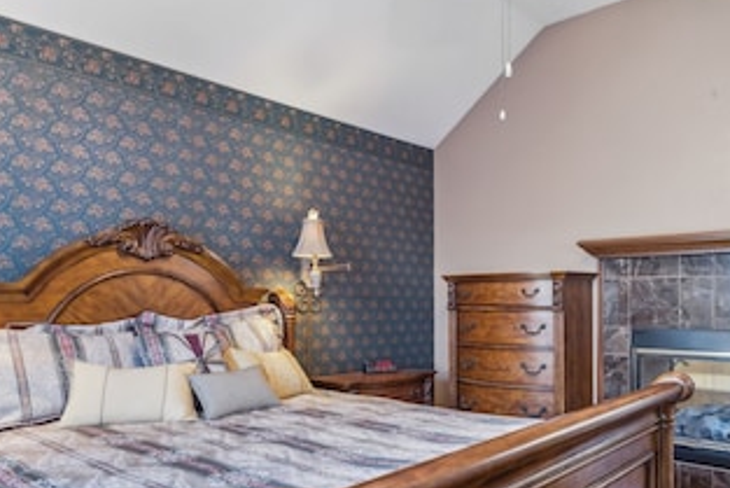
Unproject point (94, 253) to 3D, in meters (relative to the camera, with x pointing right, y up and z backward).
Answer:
(-1.28, -0.08, -3.25)

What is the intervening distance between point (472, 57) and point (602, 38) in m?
0.93

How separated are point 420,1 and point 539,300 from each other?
6.64ft

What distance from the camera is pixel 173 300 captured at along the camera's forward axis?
3463 millimetres

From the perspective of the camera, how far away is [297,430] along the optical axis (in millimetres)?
2325

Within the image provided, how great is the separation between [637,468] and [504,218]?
2895 mm

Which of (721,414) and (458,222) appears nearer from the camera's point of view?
(721,414)

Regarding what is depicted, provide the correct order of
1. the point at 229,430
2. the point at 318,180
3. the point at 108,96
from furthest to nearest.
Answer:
the point at 318,180 → the point at 108,96 → the point at 229,430

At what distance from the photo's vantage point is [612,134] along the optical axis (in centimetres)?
391

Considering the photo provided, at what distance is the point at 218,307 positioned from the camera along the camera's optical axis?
143 inches

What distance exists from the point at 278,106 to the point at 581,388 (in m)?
2.72

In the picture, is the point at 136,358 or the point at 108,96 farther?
the point at 108,96

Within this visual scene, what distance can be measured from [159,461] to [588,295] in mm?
2918

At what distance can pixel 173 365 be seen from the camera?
2.88 meters

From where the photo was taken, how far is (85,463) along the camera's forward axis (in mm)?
1951

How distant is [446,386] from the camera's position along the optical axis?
4.73 m

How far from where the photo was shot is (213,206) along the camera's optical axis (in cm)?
383

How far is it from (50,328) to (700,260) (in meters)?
3.39

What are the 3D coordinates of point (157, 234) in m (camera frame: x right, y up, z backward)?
(-1.05, 0.02, -3.44)

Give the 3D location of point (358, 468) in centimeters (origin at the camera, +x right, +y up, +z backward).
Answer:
(-1, -66, -173)

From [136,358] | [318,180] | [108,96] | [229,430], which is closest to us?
[229,430]

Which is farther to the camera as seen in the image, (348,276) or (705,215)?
(348,276)

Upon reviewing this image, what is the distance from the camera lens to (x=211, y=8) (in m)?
3.53
